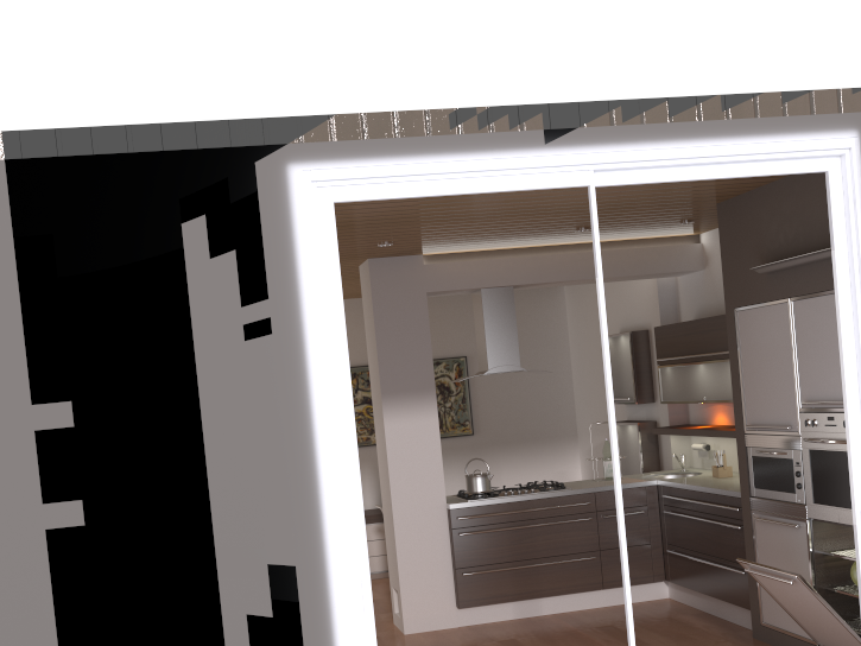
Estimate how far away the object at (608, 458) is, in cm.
813.8
